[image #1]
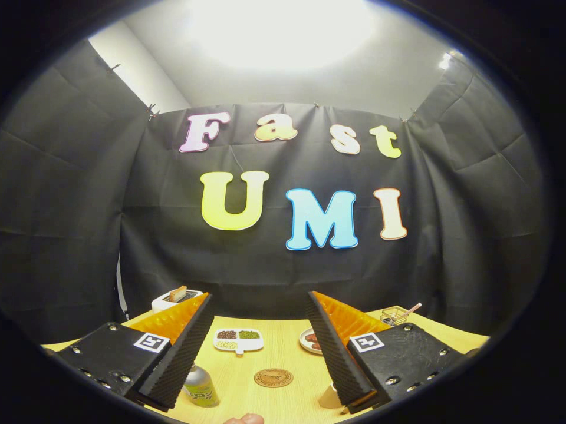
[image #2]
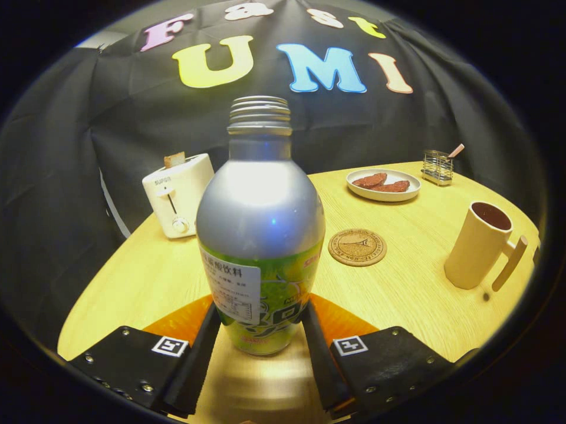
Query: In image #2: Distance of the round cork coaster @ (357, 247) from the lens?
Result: Its depth is about 265 millimetres.
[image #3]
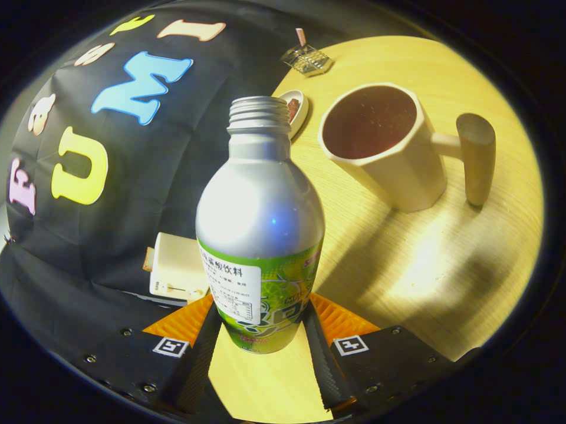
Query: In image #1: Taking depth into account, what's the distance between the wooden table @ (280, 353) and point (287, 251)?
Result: Somewhere around 458 millimetres.
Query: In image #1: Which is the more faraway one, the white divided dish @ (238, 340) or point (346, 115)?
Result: Point (346, 115) is the farther one.
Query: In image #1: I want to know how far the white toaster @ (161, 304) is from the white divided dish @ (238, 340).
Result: Straight line: 270 millimetres.
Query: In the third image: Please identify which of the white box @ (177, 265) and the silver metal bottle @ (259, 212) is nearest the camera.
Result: The silver metal bottle.
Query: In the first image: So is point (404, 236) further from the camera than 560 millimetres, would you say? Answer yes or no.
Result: yes
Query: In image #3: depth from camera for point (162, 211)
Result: The camera is 575 millimetres from point (162, 211).
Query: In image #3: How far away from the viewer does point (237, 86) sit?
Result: About 546 millimetres from the camera.
